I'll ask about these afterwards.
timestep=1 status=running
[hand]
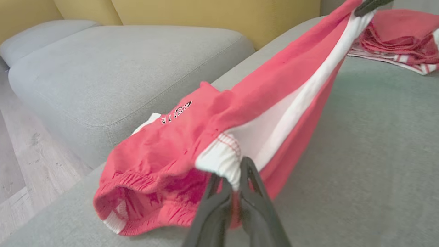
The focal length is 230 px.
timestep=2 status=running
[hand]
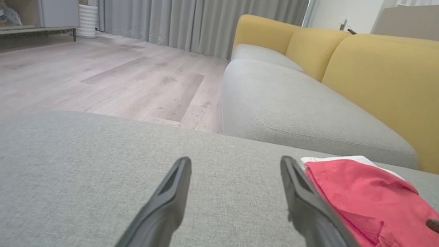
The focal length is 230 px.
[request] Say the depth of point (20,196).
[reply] Roughly 20.2 centimetres
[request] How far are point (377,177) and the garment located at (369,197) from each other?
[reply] Roughly 4.1 centimetres
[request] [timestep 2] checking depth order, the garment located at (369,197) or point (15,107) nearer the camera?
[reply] The garment located at (369,197)
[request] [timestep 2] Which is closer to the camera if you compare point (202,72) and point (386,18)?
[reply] Point (386,18)
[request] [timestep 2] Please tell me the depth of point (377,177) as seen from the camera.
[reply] Roughly 25.0 centimetres
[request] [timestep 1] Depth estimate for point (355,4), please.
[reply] Roughly 26.0 centimetres
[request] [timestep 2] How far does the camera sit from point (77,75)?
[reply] Roughly 161.4 centimetres
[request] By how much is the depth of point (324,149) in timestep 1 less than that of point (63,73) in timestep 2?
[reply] 137.9 centimetres
